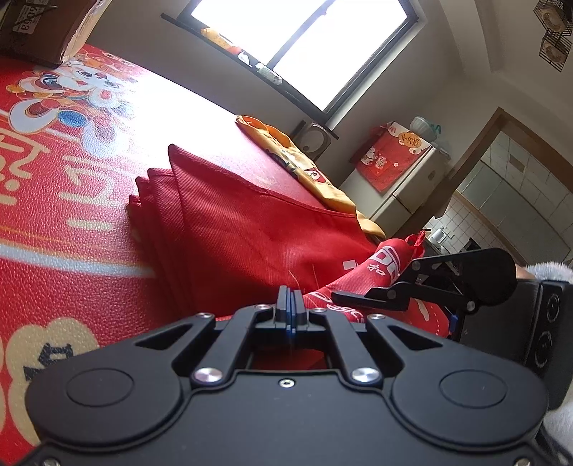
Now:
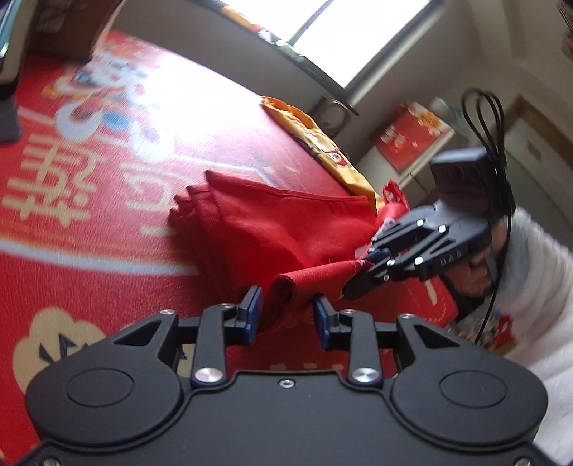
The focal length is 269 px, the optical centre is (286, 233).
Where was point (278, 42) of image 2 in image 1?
[257, 65]
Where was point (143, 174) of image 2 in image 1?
[86, 168]
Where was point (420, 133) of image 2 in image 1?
[400, 153]
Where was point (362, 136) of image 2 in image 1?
[342, 159]
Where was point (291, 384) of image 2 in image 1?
on the gripper
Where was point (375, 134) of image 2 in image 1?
[356, 157]
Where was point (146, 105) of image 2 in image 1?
[108, 107]
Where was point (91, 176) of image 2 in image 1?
[29, 164]
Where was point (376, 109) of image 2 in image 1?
[356, 131]
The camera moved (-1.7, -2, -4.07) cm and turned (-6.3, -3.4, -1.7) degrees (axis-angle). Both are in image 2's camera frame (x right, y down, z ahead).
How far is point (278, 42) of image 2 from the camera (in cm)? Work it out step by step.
In image 1: (257, 65)
Lens distortion: too large to triangulate
Depth ≈ 134.7 cm
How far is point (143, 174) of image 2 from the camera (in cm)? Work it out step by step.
In image 1: (86, 168)
Lens distortion: too large to triangulate
Depth ≈ 19.2 cm
